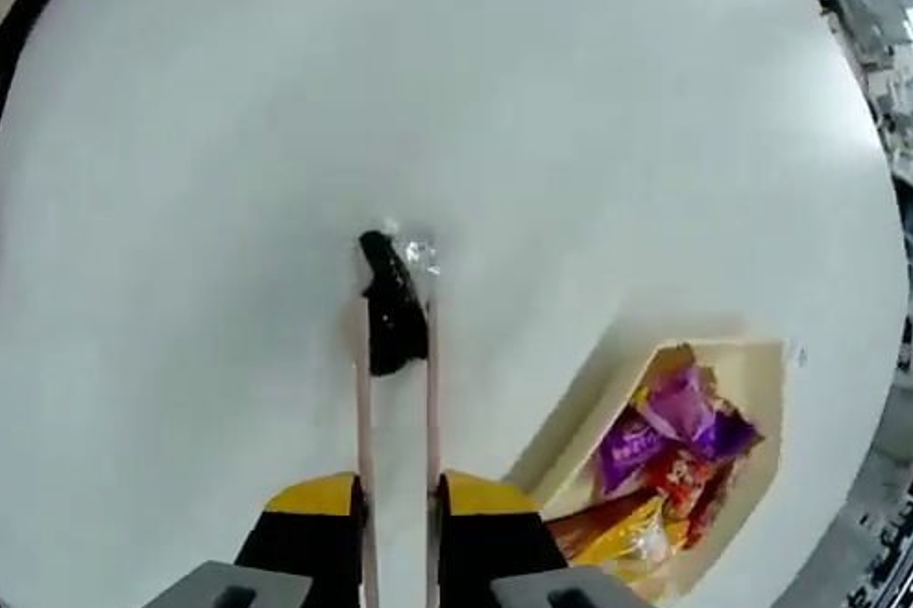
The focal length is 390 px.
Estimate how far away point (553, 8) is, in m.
0.144
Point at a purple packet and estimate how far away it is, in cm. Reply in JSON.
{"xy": [631, 440], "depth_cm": 14.4}
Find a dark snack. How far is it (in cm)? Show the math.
Location: (398, 320)
Opposite edges: (389, 237), (400, 368)
Size in pixels = √((400 − 389)² + (368 − 237)²) = 131 px
True size ≈ 4.7 cm
Distance = focal length × true size ÷ size in pixels = 390 × 4.7 ÷ 131 = 14.0 cm
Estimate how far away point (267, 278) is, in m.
0.146
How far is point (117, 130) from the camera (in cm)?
13.2
